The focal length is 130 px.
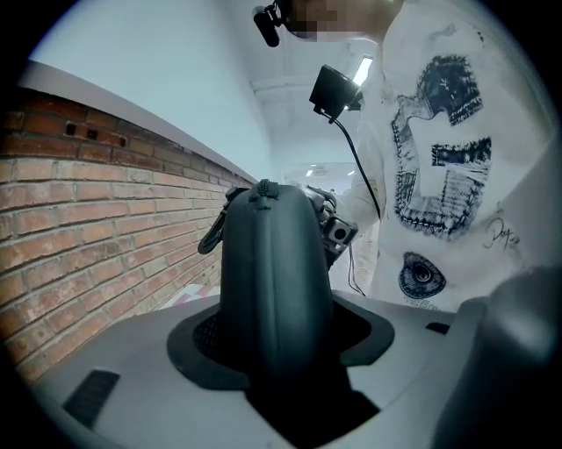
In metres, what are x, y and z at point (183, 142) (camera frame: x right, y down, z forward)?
(-0.464, -0.403, 0.489)

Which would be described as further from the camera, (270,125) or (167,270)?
(270,125)

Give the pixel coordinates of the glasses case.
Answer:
[273,264]

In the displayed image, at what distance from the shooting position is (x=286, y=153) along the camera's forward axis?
2.54 m

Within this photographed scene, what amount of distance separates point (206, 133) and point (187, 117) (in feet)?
0.52

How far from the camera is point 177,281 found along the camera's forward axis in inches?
19.90

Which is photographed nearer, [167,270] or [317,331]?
[317,331]

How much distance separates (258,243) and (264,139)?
8.013ft

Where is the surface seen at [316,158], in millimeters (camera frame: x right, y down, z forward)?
(737, -1403, 2496)

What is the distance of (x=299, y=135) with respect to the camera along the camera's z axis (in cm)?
233.6

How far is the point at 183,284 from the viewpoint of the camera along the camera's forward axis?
53.2cm

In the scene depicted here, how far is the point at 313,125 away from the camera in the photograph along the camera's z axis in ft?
7.21

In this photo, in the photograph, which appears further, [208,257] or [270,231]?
[208,257]

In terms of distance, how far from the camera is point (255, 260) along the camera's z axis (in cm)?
7.1

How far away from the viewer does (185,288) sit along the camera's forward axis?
0.53 meters

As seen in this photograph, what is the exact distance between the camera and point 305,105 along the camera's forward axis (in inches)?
64.48

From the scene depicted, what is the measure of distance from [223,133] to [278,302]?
1.01 metres

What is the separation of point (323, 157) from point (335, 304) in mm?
2935
